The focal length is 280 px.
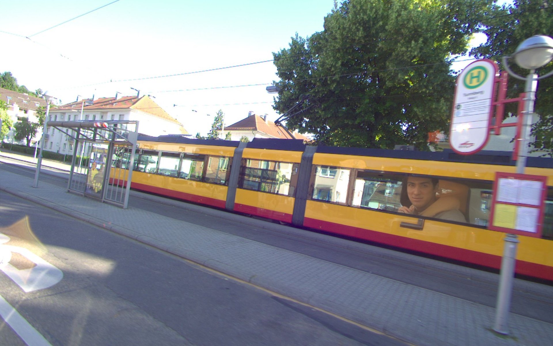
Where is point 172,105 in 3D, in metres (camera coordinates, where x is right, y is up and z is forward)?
(-6.34, 4.40, 17.21)

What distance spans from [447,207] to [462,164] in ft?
4.32

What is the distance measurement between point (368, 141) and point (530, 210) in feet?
40.7

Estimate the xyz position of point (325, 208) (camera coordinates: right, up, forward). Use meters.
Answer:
(1.72, -0.95, 10.31)

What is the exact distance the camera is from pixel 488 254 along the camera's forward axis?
774cm

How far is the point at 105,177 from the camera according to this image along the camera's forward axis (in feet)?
31.6

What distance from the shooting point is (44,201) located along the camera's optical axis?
863cm

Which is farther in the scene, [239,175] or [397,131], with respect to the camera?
[397,131]

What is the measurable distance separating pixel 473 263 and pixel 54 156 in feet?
208

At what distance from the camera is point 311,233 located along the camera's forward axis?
9898mm

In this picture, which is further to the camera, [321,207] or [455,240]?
[321,207]

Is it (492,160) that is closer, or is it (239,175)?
(492,160)

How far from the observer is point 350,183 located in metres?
9.84

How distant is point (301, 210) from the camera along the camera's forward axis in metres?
10.8

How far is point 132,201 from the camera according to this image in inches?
492

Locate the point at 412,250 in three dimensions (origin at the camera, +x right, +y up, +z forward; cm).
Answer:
(412, -205, 870)

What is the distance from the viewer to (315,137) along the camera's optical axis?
1706 cm

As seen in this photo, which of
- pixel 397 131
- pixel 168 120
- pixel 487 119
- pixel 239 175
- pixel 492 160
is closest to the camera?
pixel 487 119

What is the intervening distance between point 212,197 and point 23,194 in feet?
21.8

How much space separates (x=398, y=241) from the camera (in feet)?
29.3

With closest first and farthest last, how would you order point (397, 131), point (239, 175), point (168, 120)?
point (239, 175) < point (397, 131) < point (168, 120)

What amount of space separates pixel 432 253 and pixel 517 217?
530 centimetres

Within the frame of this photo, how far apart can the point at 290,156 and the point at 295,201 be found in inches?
68.8
